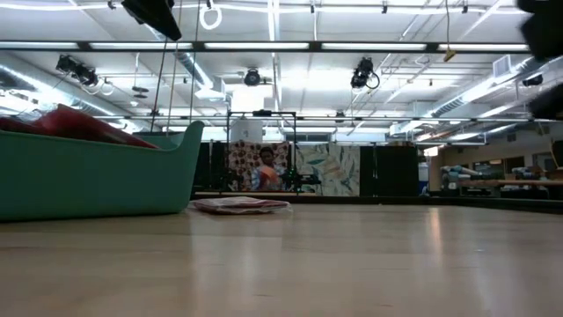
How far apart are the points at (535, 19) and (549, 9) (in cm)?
1.2
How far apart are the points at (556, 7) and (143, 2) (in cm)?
32.5
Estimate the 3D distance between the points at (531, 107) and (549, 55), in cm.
7.7
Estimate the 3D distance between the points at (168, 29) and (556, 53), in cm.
34.9
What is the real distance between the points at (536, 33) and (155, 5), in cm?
31.6
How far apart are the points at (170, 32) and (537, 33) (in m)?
0.330
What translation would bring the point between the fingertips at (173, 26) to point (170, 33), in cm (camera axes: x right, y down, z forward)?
-1.0, 0.0, 1.7
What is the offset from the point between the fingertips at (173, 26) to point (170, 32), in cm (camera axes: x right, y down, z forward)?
-1.0, -0.2, 1.7
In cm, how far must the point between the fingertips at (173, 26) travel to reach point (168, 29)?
2.1
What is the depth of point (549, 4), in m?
0.192
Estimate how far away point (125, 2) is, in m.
0.319
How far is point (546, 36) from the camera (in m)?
0.199
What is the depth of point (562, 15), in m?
0.185
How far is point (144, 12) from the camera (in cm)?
31.9
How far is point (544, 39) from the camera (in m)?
0.201
